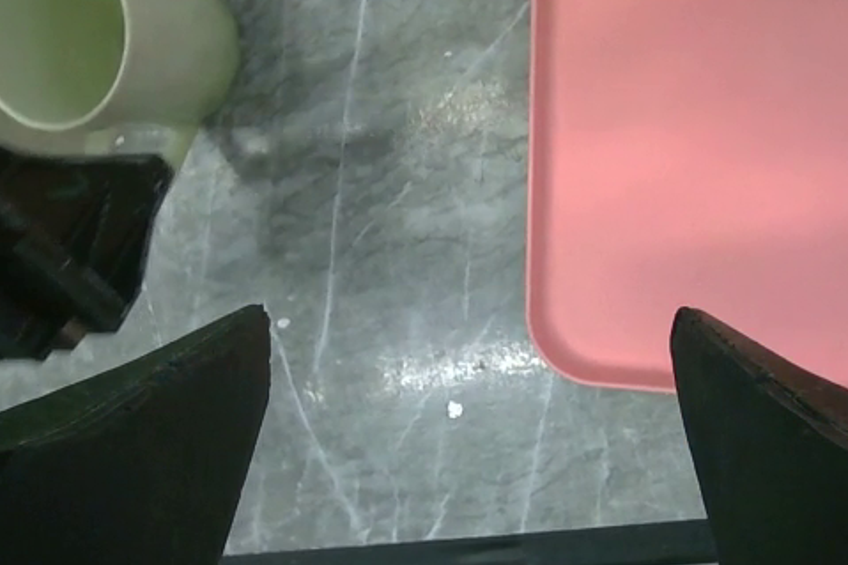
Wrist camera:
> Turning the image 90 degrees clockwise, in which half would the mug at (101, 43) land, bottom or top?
Top
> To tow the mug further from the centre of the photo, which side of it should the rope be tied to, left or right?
Left
